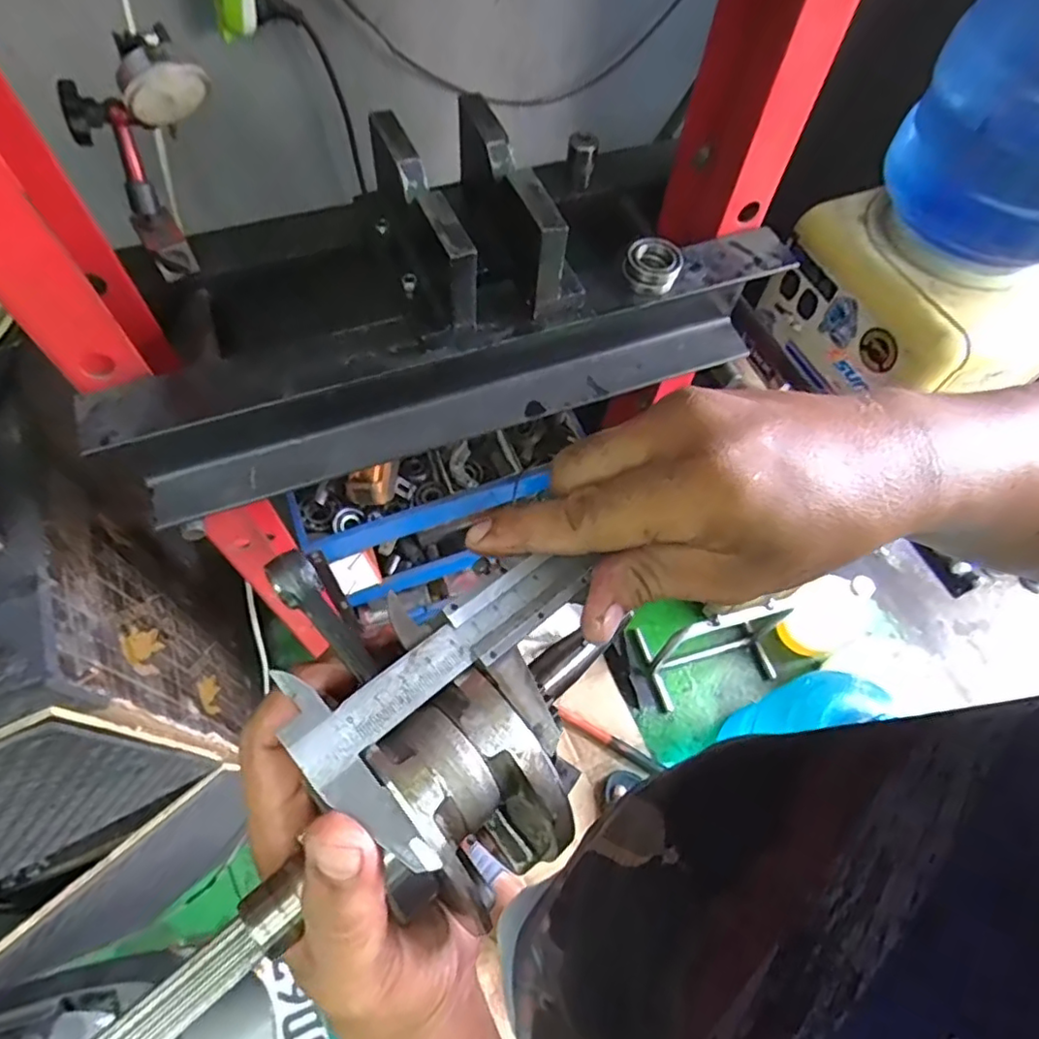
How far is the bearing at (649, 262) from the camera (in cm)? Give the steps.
Edge pixels: (622, 266), (683, 266)
Physical span ≈ 5.2 cm
Apparent span = 683 - 622 = 61 px
Focal length ≈ 620 px
Depth = focal length * physical span / apparent span = 620 * 5.2 / 61 = 52.9 cm
